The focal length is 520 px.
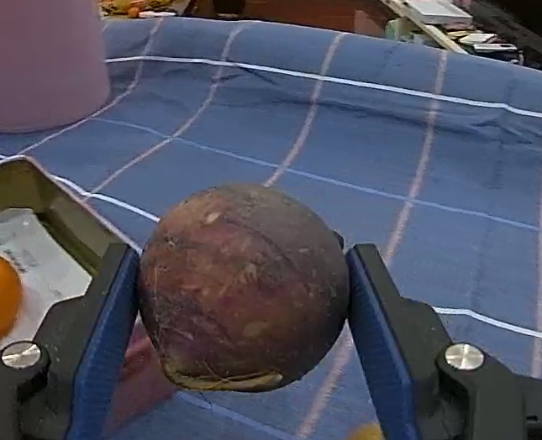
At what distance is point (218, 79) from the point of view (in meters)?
0.419

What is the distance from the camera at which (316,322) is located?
105mm

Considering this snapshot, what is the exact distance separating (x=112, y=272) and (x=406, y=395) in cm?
6.5

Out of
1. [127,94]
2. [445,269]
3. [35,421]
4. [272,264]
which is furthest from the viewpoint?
[127,94]

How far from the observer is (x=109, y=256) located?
11.3 centimetres

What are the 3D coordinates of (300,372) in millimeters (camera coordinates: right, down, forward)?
(7, 33, 109)

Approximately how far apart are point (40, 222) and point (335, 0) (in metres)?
4.226

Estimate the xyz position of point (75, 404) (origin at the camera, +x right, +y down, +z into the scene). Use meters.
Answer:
(-0.030, 0.030, 0.074)

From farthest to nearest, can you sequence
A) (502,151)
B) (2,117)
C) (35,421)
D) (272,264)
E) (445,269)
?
1. (2,117)
2. (502,151)
3. (445,269)
4. (272,264)
5. (35,421)

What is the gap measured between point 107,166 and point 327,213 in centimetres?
15.4

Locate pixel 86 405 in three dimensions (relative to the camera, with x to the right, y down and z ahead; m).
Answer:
(-0.029, 0.031, 0.076)

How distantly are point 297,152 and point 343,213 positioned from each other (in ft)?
0.244

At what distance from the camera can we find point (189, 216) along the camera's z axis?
11.0cm

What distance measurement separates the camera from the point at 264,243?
103 millimetres

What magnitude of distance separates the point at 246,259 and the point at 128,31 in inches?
17.37

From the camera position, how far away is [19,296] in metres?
0.216

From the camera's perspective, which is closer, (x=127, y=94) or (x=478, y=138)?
(x=478, y=138)

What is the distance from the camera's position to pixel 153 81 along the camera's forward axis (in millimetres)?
444

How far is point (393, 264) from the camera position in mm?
273

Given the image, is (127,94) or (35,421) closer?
(35,421)

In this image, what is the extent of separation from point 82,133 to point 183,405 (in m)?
0.259

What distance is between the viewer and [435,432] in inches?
2.82

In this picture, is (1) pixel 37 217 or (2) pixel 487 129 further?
(2) pixel 487 129
